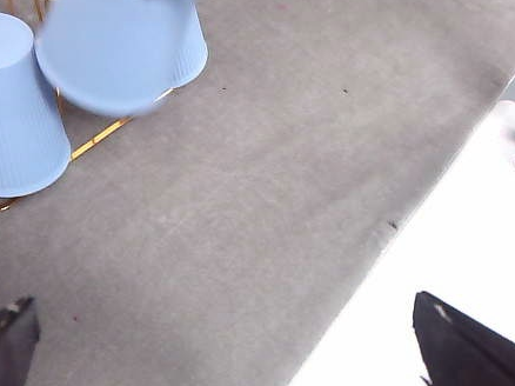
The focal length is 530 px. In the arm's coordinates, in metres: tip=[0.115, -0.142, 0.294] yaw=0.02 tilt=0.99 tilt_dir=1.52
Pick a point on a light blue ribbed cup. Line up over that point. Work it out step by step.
Light blue ribbed cup: at (9, 142)
Where the gripper would land: below the image
Gap right in the image ≈ -0.126 m
Gap up in the image ≈ 0.181 m
Image right, in the arm's axes = (cos(yaw), sin(yaw)) = (cos(0.02), sin(0.02)) = (1.000, 0.020)
Image up, in the arm's axes = (-sin(yaw), cos(yaw)) = (-0.020, 1.000)
Move = gap right · image right + gap up · image up = -0.126 · (1.000, 0.020) + 0.181 · (-0.020, 1.000) = (-0.130, 0.178) m
Goal = tip + move = (0.115, -0.142) + (-0.130, 0.178) = (-0.015, 0.036) m
Distance to move = √((-0.130)² + 0.178²) = 0.220 m
Lined up before moving (within 0.02 m)? 0.220 ≥ 0.02, so no
